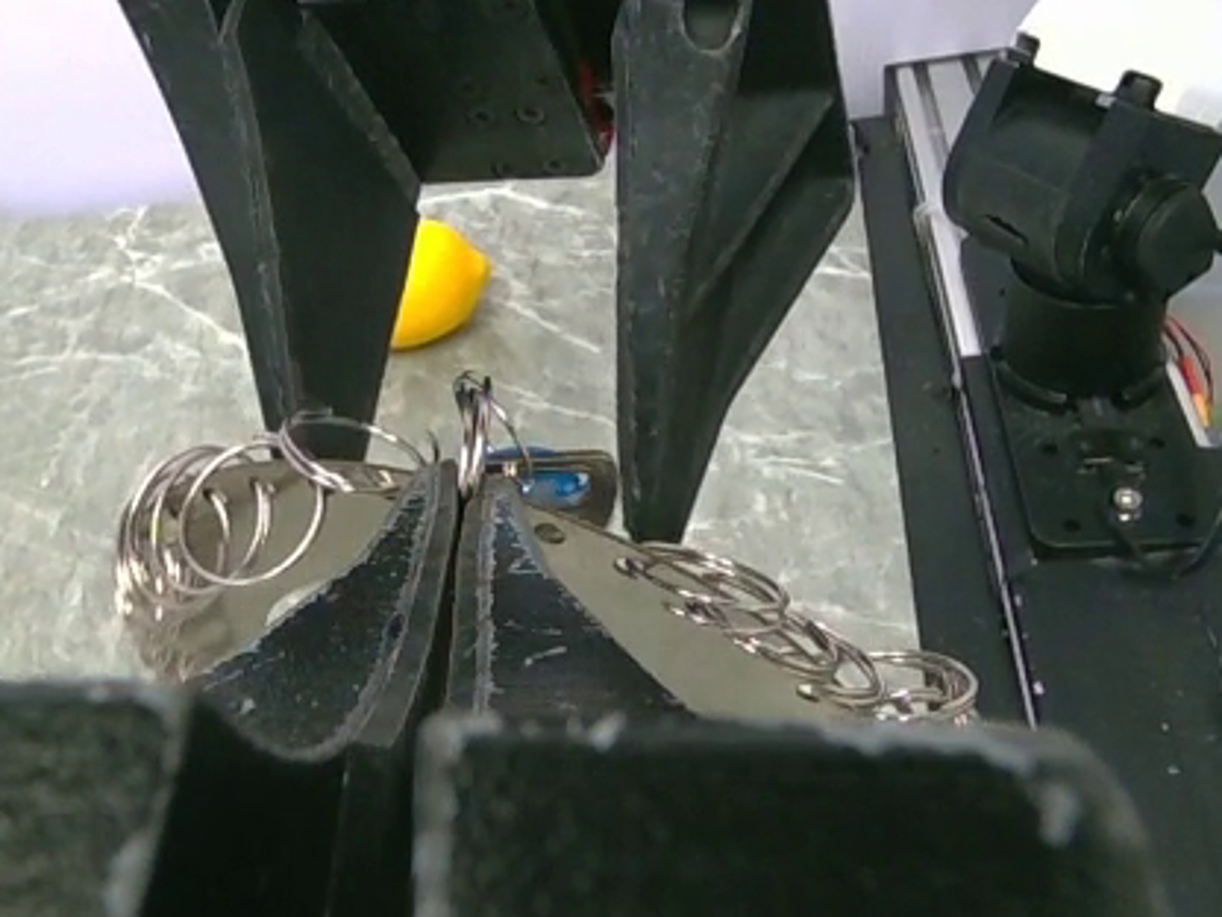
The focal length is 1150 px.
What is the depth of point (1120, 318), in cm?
44.7
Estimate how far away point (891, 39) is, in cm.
71.8
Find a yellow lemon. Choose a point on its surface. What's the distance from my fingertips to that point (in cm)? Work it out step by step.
Where the fingertips would meet: pixel (470, 500), depth ~ 14.9 cm
Yellow lemon: pixel (450, 268), depth ~ 59.9 cm
Ahead = object depth - fingertip depth = 59.9 - 14.9 = 45.0 cm
Right of the fingertips ~ -2.8 cm
Down from the fingertips ~ -6.6 cm
Straight-line distance = sqrt(ahead**2 + right**2 + down**2) = sqrt(45.0**2 + (-2.8)**2 + (-6.6)**2) = 45.6 cm
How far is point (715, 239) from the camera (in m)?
0.166
